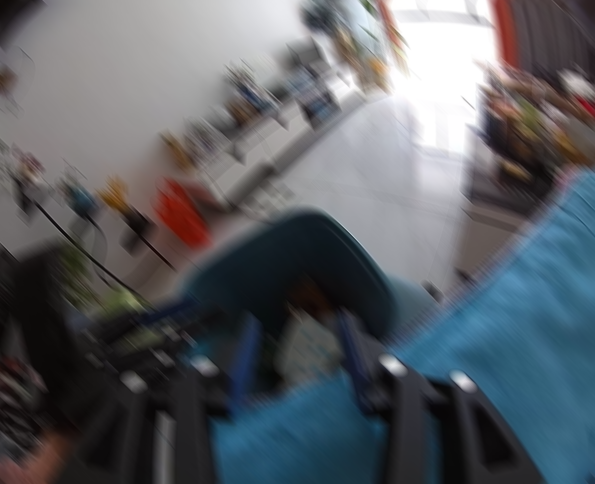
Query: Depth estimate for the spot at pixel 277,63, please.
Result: 1.76 meters
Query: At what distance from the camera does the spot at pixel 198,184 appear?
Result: 1.31 meters
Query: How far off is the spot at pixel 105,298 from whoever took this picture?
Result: 1.16 meters
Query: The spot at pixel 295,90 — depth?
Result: 1.77 meters
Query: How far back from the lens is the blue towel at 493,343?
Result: 0.08 meters
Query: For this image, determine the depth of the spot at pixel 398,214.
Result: 1.09 meters
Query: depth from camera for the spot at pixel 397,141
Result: 1.53 meters
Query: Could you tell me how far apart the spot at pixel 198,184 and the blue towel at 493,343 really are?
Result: 1.45 meters
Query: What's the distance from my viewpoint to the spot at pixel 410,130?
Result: 1.59 meters
